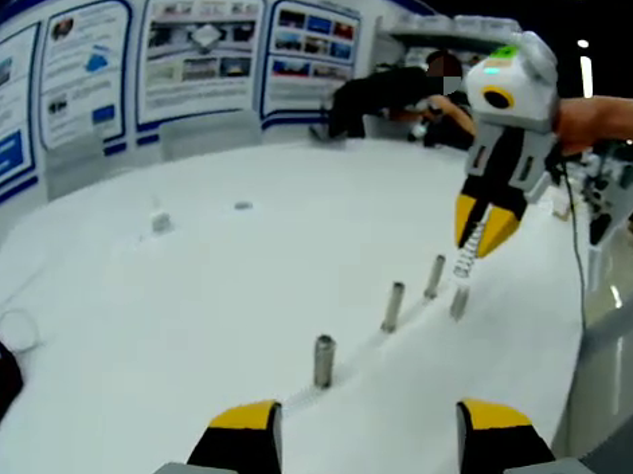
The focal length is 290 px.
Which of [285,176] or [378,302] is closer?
[378,302]

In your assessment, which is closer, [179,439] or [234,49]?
[179,439]

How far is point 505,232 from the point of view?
195 mm

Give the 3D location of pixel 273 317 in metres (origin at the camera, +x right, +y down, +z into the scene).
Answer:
(-0.048, 0.084, 0.295)

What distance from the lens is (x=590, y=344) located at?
0.762 ft

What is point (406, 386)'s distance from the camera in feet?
0.713

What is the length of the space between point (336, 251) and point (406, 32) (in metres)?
2.804

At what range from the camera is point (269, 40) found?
1899 millimetres

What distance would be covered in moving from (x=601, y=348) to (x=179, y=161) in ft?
3.961

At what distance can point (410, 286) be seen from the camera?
34.9 cm

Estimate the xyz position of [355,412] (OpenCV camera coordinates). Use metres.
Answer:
(0.027, 0.141, 0.197)

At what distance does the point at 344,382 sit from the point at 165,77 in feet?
7.135

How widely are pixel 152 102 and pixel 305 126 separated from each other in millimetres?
1407

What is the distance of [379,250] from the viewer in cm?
42.8

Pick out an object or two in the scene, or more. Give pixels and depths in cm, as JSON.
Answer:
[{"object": "spring", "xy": [468, 262], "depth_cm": 22.0}]

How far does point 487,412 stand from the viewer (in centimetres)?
7.3

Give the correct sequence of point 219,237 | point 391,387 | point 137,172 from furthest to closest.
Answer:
point 137,172, point 219,237, point 391,387

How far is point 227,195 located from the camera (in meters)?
0.609
